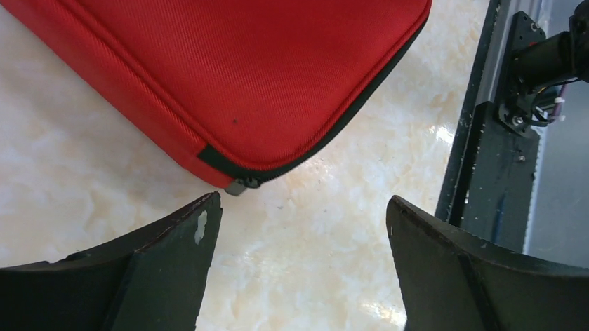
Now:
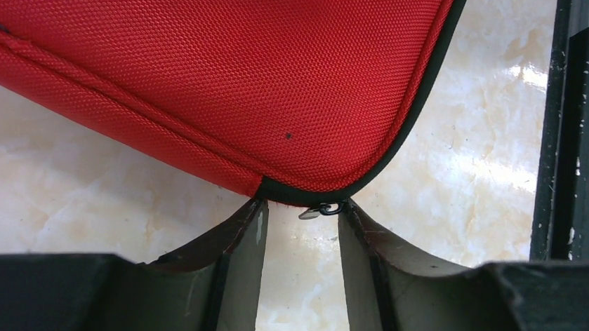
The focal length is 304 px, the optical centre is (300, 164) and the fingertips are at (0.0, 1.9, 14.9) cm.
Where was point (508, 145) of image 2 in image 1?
[422, 169]
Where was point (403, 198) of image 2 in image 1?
[338, 189]
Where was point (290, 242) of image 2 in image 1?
[245, 203]
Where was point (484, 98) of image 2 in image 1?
[410, 130]
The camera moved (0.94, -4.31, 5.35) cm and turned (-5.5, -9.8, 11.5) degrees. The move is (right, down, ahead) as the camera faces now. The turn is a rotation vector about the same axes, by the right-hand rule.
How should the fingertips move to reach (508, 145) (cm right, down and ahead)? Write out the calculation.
Same point in image 1: (422, 169)
Lens distortion: small
Without the rotation = (422, 169) rotated by (5.5, 9.8, -11.5) degrees = (484, 107)
Disparity in y = 107 - 145 = -38 px
Pixels from centre = 107 - 164 = -57 px
Depth = (focal length × move down - pixels from centre × move ahead) / disparity = (304 × (-4.31) - (-57) × 5.35) / (-38) = (-1310.24 - (-304.95)) / (-38) = -1005.29 / (-38) = 26.5 cm
Right of the camera ≈ 18.3 cm
Down from the camera ≈ -1.6 cm
Offset = (right, down, depth) - fingertips = (18.3, -1.6, 26.5) - (0.0, 1.9, 14.9) = (18.3, -3.5, 11.6) cm
Between the fingers? no
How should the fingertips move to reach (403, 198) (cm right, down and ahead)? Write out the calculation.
Same point in image 1: (338, 189)
Lens distortion: small
Without the rotation = (338, 189) rotated by (5.5, 9.8, -11.5) degrees = (394, 147)
Disparity in y = 147 - 198 = -51 px
Pixels from centre = 147 - 164 = -17 px
Depth = (focal length × move down - pixels from centre × move ahead) / disparity = (304 × (-4.31) - (-17) × 5.35) / (-51) = (-1310.24 - (-90.95)) / (-51) = -1219.29 / (-51) = 23.9 cm
Right of the camera = (x - centre x) × depth / focal length = (403 - 300) × 23.9 / 304 = 8.1 cm
Down from the camera = (y - centre y) × depth / focal length = (198 - 164) × 23.9 / 304 = 2.7 cm
Offset = (right, down, depth) - fingertips = (8.1, 2.7, 23.9) - (0.0, 1.9, 14.9) = (8.1, 0.8, 9.0) cm
Between the fingers? no
